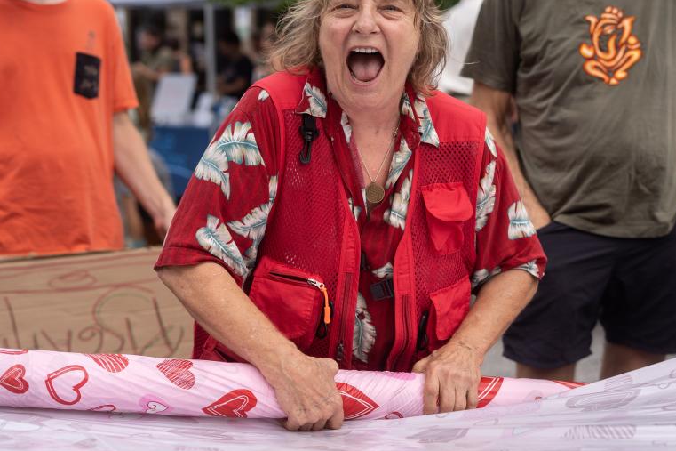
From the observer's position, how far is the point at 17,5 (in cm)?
360

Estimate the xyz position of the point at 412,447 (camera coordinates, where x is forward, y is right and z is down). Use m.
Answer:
(2.21, 0.14, 0.42)

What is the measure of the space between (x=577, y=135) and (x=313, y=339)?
4.58 ft

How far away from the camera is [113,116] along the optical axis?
3.96m

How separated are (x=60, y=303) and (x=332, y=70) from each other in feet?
4.32

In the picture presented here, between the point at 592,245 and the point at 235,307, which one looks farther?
the point at 592,245

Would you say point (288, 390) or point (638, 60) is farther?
point (638, 60)

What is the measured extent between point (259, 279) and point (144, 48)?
15.7 m

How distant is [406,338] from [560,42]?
1.40m

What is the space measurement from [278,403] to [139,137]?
1858 millimetres

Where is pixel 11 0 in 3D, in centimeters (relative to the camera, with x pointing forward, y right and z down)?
(360, -101, -70)

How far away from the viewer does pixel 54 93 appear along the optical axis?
364cm

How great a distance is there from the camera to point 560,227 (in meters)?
3.66

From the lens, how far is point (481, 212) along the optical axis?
2749 millimetres

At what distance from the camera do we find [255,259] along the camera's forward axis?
2660 millimetres

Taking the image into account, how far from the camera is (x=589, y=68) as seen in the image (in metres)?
3.57

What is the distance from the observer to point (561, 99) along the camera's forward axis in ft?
11.9

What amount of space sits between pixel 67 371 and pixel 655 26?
7.06 ft

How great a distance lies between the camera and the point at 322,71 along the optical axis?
2758 millimetres

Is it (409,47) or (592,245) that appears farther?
(592,245)

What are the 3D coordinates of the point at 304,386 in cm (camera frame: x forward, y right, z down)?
(240, -7, 33)
